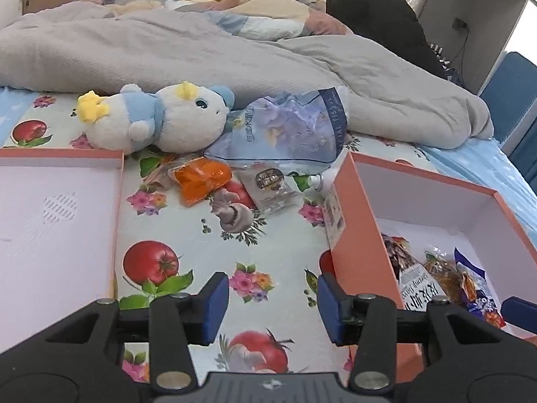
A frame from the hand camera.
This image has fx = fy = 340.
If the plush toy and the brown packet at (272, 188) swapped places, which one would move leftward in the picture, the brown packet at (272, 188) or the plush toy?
The brown packet
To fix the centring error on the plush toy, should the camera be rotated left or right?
Left
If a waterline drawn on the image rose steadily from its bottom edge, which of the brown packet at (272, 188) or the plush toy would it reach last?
The plush toy
